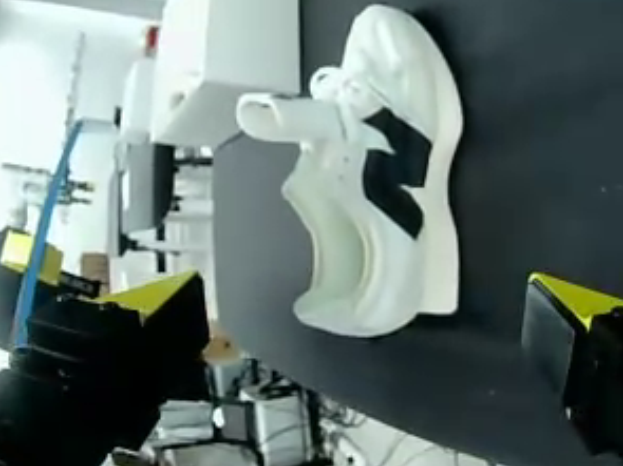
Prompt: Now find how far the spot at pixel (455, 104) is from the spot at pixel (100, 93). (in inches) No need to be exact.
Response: Approximately 194 in.

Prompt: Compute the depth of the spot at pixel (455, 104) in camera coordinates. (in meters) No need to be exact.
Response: Approximately 0.34 m.

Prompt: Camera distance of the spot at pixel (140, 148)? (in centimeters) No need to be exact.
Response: Approximately 194 cm.

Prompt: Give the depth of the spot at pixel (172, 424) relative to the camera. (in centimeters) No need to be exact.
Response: Approximately 206 cm.

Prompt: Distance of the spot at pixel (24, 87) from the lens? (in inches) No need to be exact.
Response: Approximately 155 in.

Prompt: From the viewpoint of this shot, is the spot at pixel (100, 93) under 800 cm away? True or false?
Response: True.

